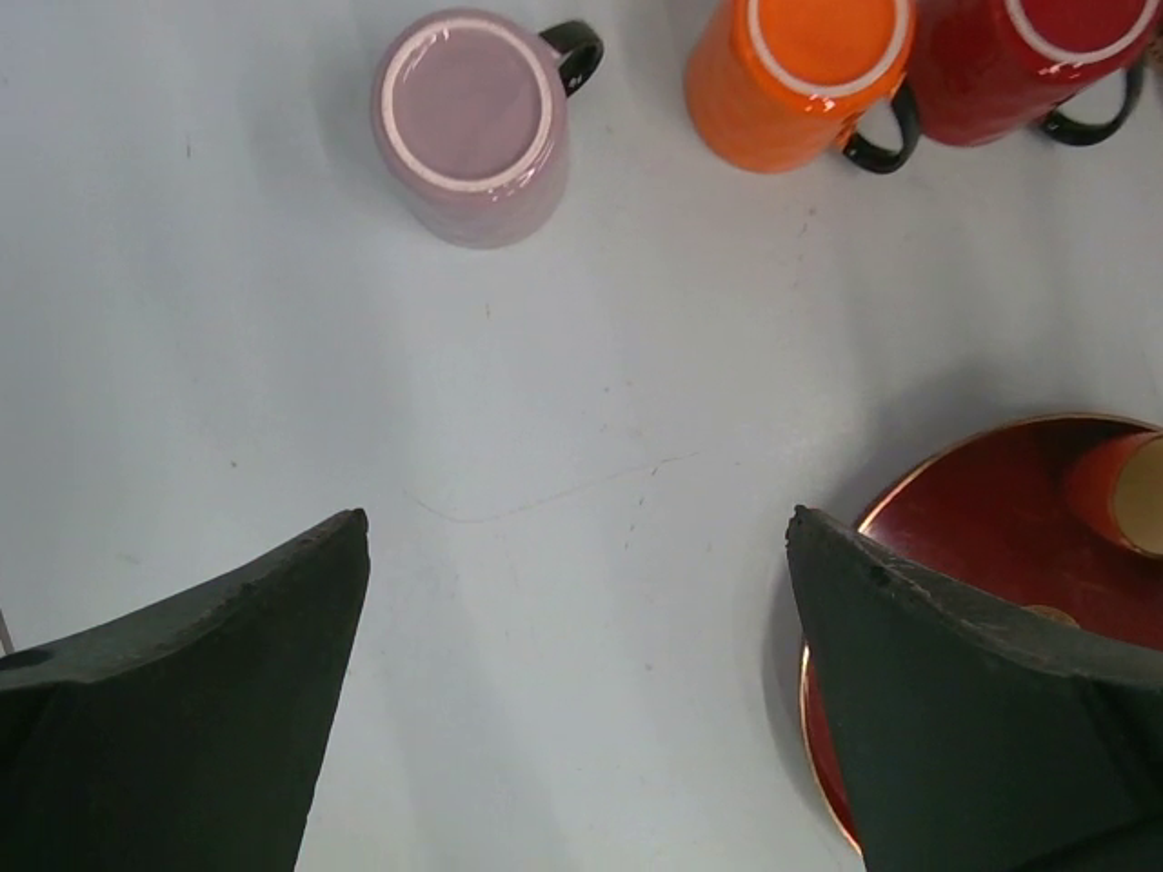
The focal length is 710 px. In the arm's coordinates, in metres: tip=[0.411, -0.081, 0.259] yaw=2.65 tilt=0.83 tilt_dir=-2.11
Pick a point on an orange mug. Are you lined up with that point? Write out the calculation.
Orange mug: pixel (1116, 480)
Going straight down, the gripper lands at: (559, 441)
Offset right in the image ~ 0.282 m
Offset up in the image ~ -0.021 m
Image right, in the arm's axes = (cos(yaw), sin(yaw)) = (cos(2.65), sin(2.65)) = (-0.882, 0.472)
Image up, in the arm's axes = (-sin(yaw), cos(yaw)) = (-0.472, -0.882)
Move = offset right * image right + offset up * image up = 0.282 * (-0.882, 0.472) + (-0.021) * (-0.472, -0.882) = (-0.239, 0.152) m
New position = tip + move = (0.411, -0.081) + (-0.239, 0.152) = (0.172, 0.071) m
Length of the move = sqrt((-0.239)**2 + 0.152**2) = 0.283 m
Lined up (within 0.02 m)? 0.283 >= 0.02, so no
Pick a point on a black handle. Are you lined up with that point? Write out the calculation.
Black handle: pixel (575, 40)
Going straight down, the gripper lands at: (559, 441)
Offset right in the image ~ 0.010 m
Offset up in the image ~ 0.200 m
Image right, in the arm's axes = (cos(yaw), sin(yaw)) = (cos(2.65), sin(2.65)) = (-0.882, 0.472)
Image up, in the arm's axes = (-sin(yaw), cos(yaw)) = (-0.472, -0.882)
Move = offset right * image right + offset up * image up = 0.010 * (-0.882, 0.472) + 0.200 * (-0.472, -0.882) = (-0.103, -0.172) m
New position = tip + move = (0.411, -0.081) + (-0.103, -0.172) = (0.308, -0.253) m
Length of the move = sqrt((-0.103)**2 + (-0.172)**2) = 0.200 m
Lined up (within 0.02 m)? 0.200 >= 0.02, so no
